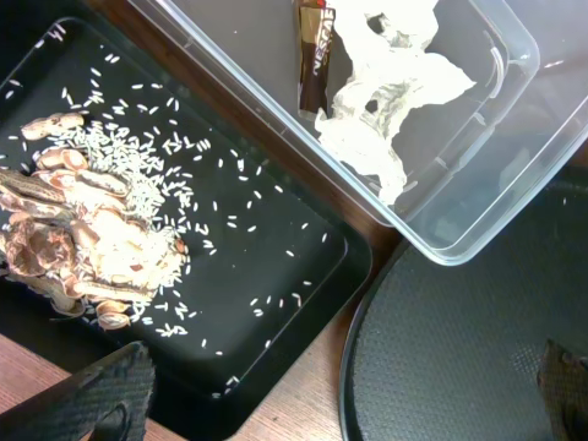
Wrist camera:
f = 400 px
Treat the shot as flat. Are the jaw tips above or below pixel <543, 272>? Below.
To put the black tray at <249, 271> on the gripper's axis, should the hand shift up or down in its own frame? Down.
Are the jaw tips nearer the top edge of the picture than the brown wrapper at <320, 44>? No.
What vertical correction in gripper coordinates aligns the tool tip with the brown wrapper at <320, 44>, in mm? 62 mm up.
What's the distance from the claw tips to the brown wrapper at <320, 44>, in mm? 213 mm.
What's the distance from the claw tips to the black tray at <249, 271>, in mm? 221 mm.
